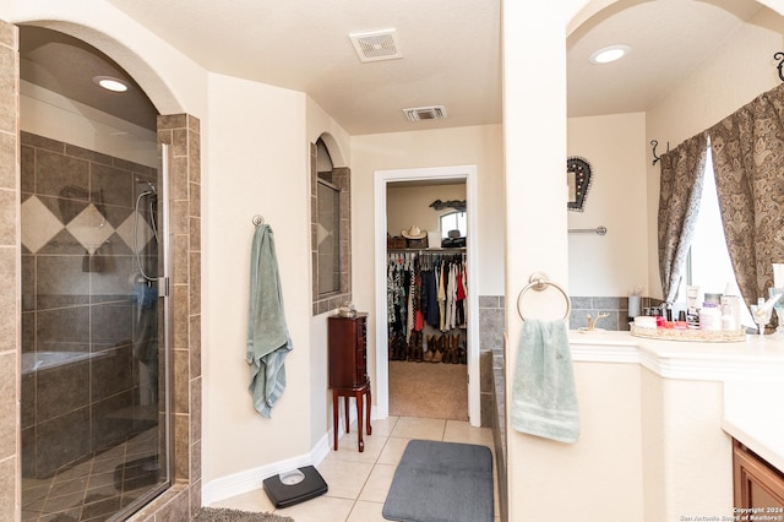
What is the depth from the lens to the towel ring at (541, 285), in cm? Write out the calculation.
Opposite edges: (516, 300), (570, 300)
True size across the view ≈ 19.3 cm
Size in the image = 570 - 516 = 54 px
Focal length ≈ 390 px
Depth = focal length * true size / size in the image = 390 * 19.3 / 54 = 139.4 cm
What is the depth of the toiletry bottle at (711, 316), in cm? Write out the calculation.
Opposite edges: (710, 306), (710, 330)
True size across the view ≈ 8.6 cm
Size in the image = 330 - 306 = 24 px
Depth = focal length * true size / size in the image = 390 * 8.6 / 24 = 139.8 cm
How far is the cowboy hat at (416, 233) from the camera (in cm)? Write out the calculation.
Opposite edges: (400, 234), (427, 231)
True size across the view ≈ 35.3 cm
Size in the image = sqrt((427 - 400)^2 + (234 - 231)^2) = 27 px
Depth = focal length * true size / size in the image = 390 * 35.3 / 27 = 509.9 cm
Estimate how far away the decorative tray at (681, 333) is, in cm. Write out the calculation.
Opposite edges: (630, 332), (746, 336)
True size across the view ≈ 39.9 cm
Size in the image = sqrt((746 - 630)^2 + (336 - 332)^2) = 116 px
Depth = focal length * true size / size in the image = 390 * 39.9 / 116 = 134.1 cm
